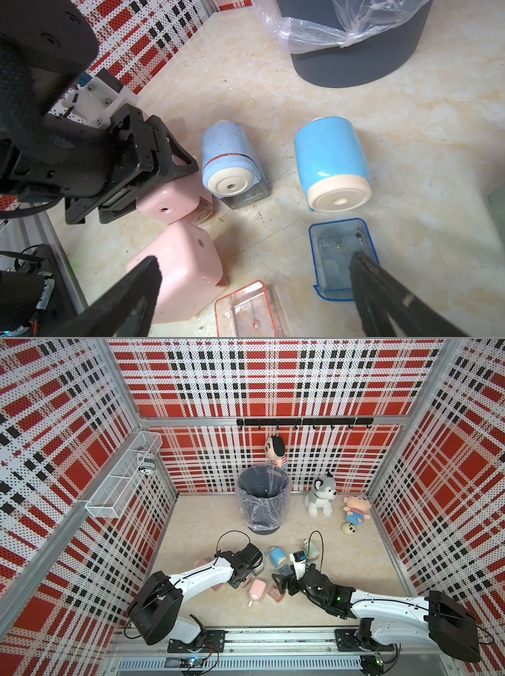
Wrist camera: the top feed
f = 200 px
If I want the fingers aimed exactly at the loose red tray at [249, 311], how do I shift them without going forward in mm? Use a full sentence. Aiming the tool tip at the loose red tray at [249, 311] without moving forward requires 5 mm left and 127 mm down.
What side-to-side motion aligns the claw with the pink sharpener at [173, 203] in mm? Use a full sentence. In the left-right direction, the pink sharpener at [173, 203] is displaced from the claw by 88 mm left.
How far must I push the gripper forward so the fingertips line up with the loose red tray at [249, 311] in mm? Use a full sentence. Moving straight along its axis, the tool tip reaches the level of the loose red tray at [249, 311] after 50 mm.
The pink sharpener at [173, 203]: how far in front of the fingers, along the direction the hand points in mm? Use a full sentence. Counting only the direction the gripper points, the pink sharpener at [173, 203] is ahead of the jaw tips by 108 mm.
